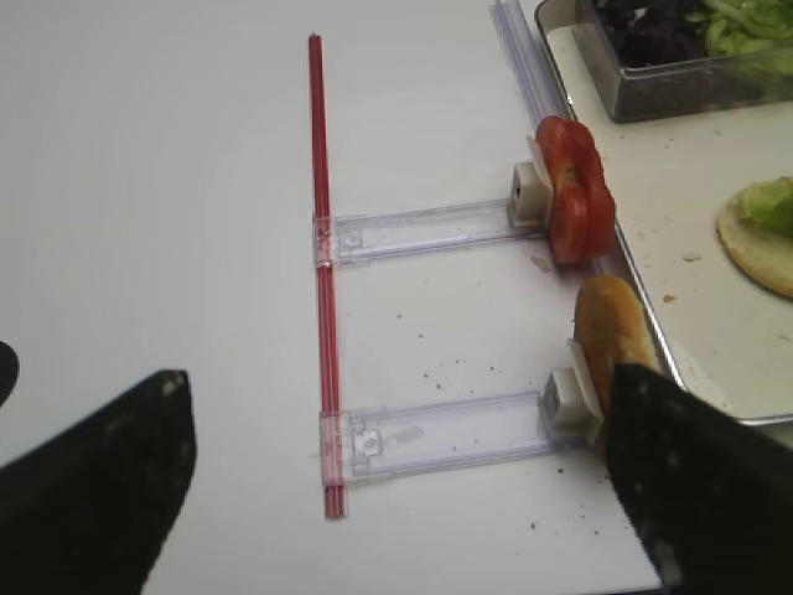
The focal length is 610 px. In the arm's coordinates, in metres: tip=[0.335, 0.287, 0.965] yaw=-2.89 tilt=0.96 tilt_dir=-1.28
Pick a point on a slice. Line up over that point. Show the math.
Slice: at (612, 334)
Spot straight below the gripper: (422, 563)
Error right in the image ≈ 0.087 m
Error up in the image ≈ 0.079 m
Image right, in the arm's axes = (cos(yaw), sin(yaw)) = (cos(-2.89), sin(-2.89)) = (-0.969, -0.249)
Image up, in the arm's axes = (-sin(yaw), cos(yaw)) = (0.249, -0.969)
Move = error right × image right + error up × image up = 0.087 × (-0.969, -0.249) + 0.079 × (0.249, -0.969) = (-0.065, -0.098) m
Target = tip + move = (0.335, 0.287) + (-0.065, -0.098) = (0.270, 0.189) m
Distance to move = √((-0.065)² + (-0.098)²) = 0.118 m
Lined up before the move (within 0.02 m)? 0.118 ≥ 0.02, so no
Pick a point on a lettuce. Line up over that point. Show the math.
Lettuce: at (766, 201)
Spot straight below the gripper: (422, 563)
Error right in the image ≈ 0.213 m
Error up in the image ≈ 0.191 m
Image right, in the arm's axes = (cos(yaw), sin(yaw)) = (cos(-2.89), sin(-2.89)) = (-0.969, -0.249)
Image up, in the arm's axes = (-sin(yaw), cos(yaw)) = (0.249, -0.969)
Move = error right × image right + error up × image up = 0.213 × (-0.969, -0.249) + 0.191 × (0.249, -0.969) = (-0.159, -0.238) m
Target = tip + move = (0.335, 0.287) + (-0.159, -0.238) = (0.176, 0.049) m
Distance to move = √((-0.159)² + (-0.238)²) = 0.286 m
Lined up before the move (within 0.02 m)? 0.286 ≥ 0.02, so no
